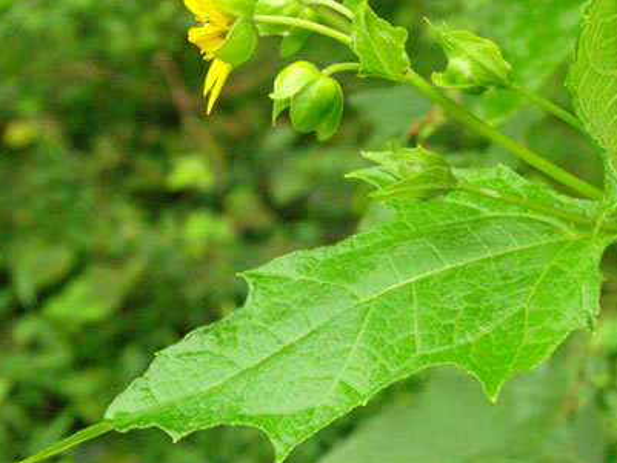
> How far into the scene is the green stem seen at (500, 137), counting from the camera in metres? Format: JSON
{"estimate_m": 0.254}
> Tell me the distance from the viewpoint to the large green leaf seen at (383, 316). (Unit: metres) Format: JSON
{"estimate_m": 0.258}
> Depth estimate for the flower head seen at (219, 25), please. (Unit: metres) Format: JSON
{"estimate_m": 0.262}
